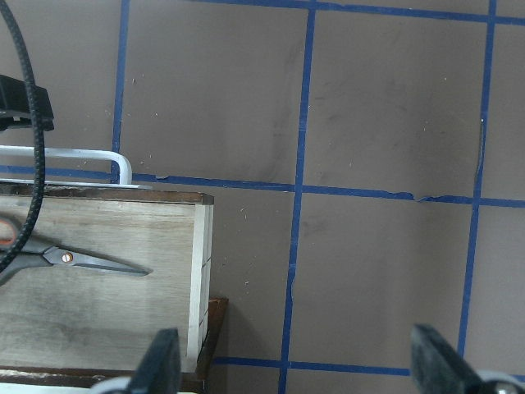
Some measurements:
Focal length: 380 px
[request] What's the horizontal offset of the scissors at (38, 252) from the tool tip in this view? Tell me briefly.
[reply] That's 235mm to the left.
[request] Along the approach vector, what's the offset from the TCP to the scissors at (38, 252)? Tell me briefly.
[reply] Approx. 209mm.
